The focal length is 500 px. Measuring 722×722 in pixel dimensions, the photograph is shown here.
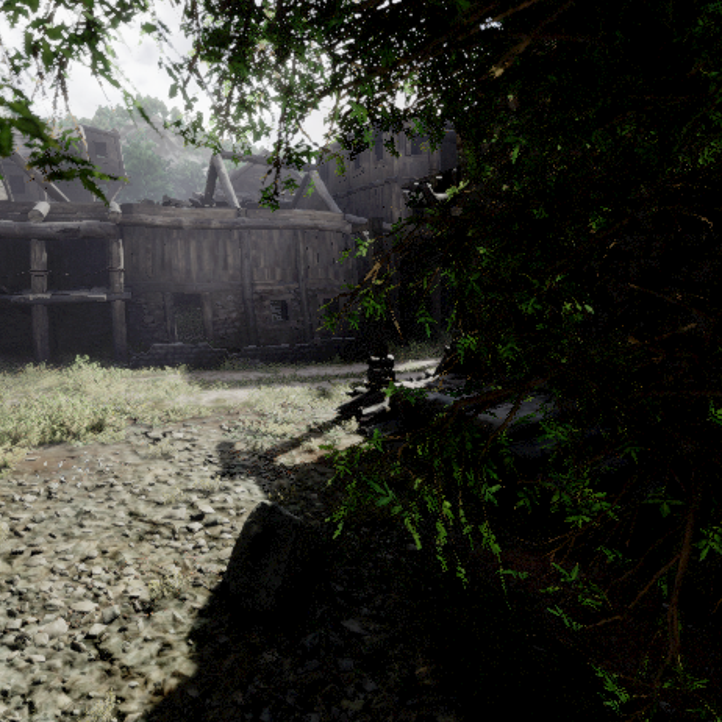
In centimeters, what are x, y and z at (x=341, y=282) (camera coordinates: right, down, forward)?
(-95, -357, 2235)

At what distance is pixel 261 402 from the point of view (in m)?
12.7

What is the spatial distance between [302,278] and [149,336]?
669 centimetres

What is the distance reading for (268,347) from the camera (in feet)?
58.4

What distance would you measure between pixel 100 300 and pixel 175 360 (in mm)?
2959

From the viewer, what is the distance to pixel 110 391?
12.7 m

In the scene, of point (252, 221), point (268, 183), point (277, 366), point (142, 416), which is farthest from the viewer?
point (268, 183)

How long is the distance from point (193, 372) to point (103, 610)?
10.9m

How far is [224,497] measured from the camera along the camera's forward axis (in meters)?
7.42

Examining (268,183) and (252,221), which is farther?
(268,183)

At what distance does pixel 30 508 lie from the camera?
6748 millimetres

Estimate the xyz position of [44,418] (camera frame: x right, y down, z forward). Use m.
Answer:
(-6.68, 1.18, 10.26)

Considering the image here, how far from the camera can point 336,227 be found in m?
21.8

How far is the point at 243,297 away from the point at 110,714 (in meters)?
17.8

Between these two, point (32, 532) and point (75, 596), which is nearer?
point (75, 596)

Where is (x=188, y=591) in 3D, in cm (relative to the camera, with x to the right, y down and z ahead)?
(-190, 250, 540)

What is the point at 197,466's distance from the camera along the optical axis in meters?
8.56

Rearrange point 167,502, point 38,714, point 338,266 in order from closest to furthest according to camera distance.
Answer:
point 38,714, point 167,502, point 338,266

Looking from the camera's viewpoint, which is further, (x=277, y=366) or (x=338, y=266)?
(x=338, y=266)

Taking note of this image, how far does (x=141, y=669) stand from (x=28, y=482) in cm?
453

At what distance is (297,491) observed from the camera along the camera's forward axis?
7914 mm

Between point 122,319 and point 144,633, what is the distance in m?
14.0

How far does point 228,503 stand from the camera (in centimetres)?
733
